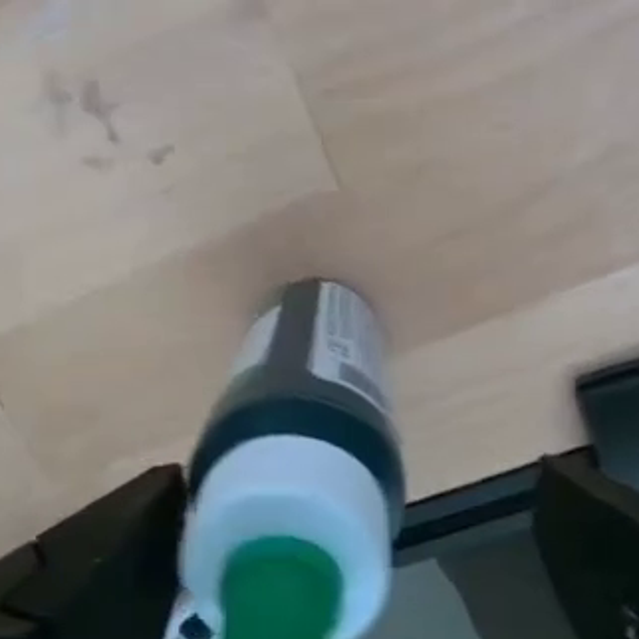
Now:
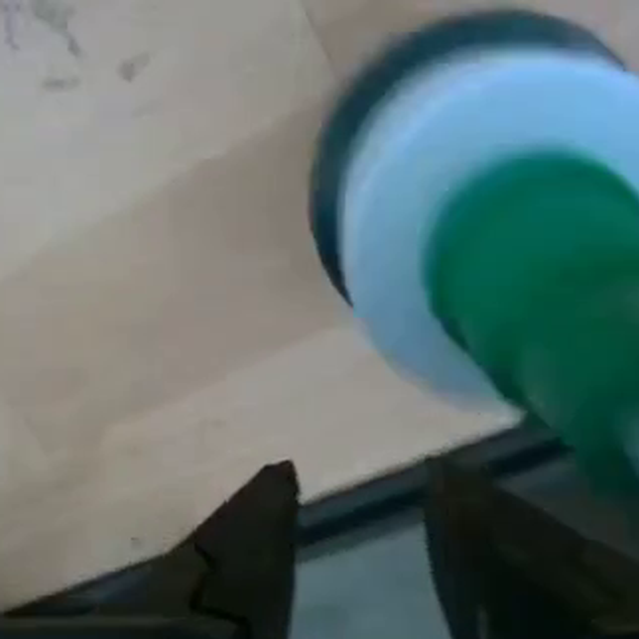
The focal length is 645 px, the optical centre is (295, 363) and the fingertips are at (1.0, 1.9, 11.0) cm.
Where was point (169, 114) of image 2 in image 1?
[186, 196]
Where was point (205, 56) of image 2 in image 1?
[223, 150]
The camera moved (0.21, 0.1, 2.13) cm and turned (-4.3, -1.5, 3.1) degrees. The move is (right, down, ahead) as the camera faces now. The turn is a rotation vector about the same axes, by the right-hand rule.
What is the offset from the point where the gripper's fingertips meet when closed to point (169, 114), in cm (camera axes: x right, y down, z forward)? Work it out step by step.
Match in image 1: (186, 196)
Lens distortion: small
Corrected for the turn = (186, 196) rotated by (4.3, 1.5, -3.1) degrees = (191, 150)
Parallax in y = 150 − 114 = 36 px
Pixels from centre = 150 − 363 = -213 px
Depth = (focal length × move down − pixels from centre × move ahead) ÷ parallax = (645 × 0.1 − (-213) × 2.13) ÷ 36 = (64.5 − (-453.69)) ÷ 36 = 518.19 ÷ 36 = 14.4 cm
Right of the camera = (x − centre x) × depth ÷ focal length = (169 − 295) × 14.4 ÷ 645 = -2.8 cm
Down from the camera = (y − centre y) × depth ÷ focal length = (114 − 363) × 14.4 ÷ 645 = -5.6 cm
From the fingertips = (right, down, depth) − fingertips = (-2.8, -5.6, 14.4) − (1.0, 1.9, 11.0) = (-3.8, -7.5, 3.4) cm
Between the fingers? no
